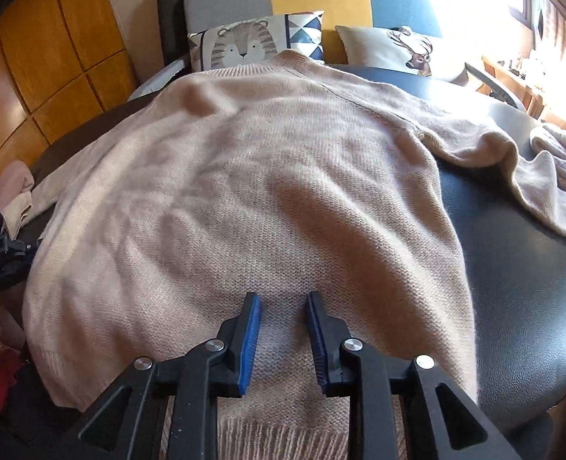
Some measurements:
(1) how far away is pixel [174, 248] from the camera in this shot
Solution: 15.0 cm.
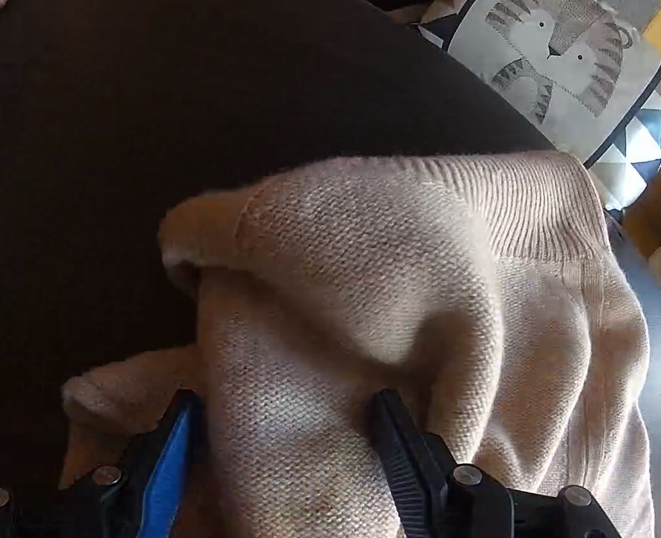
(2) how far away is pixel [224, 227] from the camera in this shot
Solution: 10.9 cm.
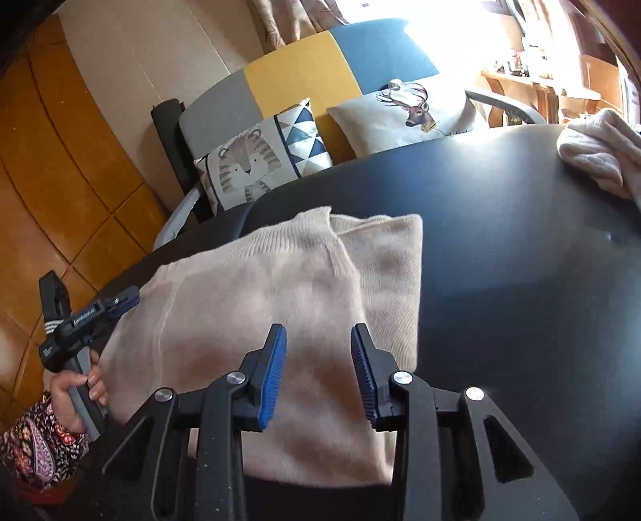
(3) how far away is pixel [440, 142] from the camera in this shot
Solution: 35.8 cm.
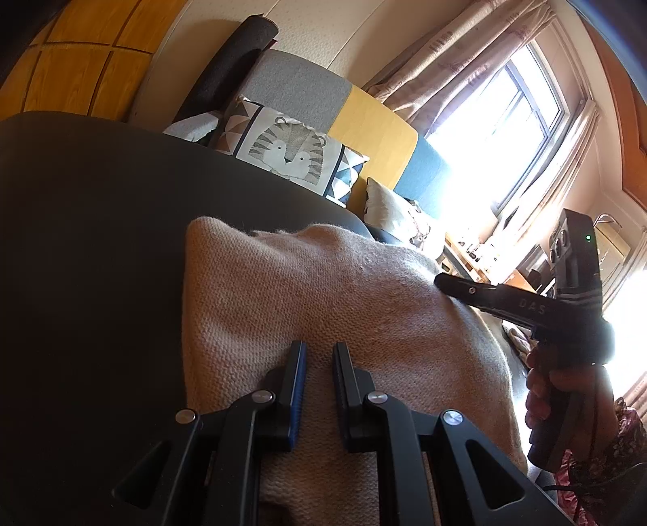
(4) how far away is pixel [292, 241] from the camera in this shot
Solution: 17.3 cm.
